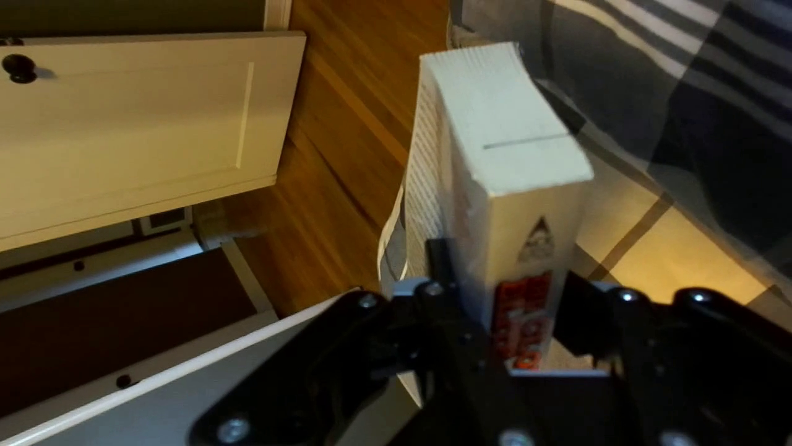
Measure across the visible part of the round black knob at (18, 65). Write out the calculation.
Physical size ~ 8.1 cm
Endpoints: (17, 54), (22, 84)
Size in pixels = sqrt((22 - 17)**2 + (84 - 54)**2) = 30 px
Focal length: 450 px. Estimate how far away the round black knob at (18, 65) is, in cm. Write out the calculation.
Distance from the camera = focal length * physical size / size in pixels = 450 * 8.1 / 30 = 121.5 cm
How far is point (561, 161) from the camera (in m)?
0.10
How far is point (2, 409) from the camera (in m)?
2.37
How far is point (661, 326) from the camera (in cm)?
11.2
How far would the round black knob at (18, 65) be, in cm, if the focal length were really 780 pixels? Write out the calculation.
Distance from the camera = focal length * physical size / size in pixels = 780 * 8.1 / 30 = 210.6 cm
